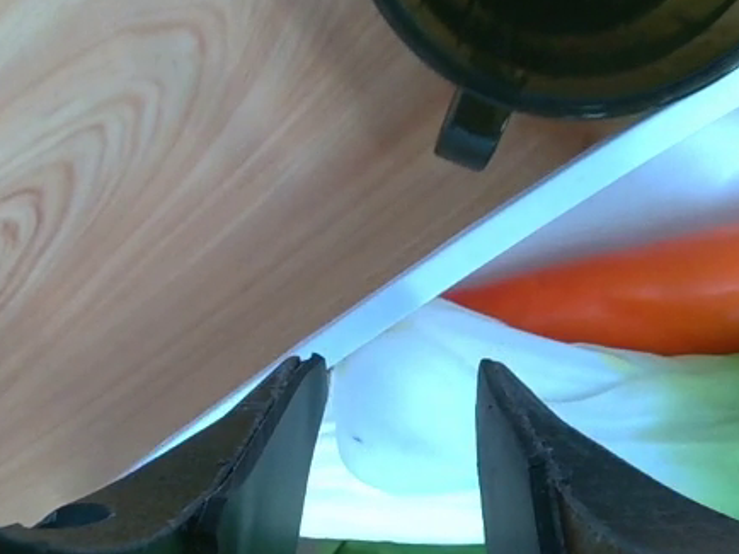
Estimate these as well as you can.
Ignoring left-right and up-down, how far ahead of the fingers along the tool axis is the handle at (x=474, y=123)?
6.1 cm.
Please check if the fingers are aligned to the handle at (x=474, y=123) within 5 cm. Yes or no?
Yes.
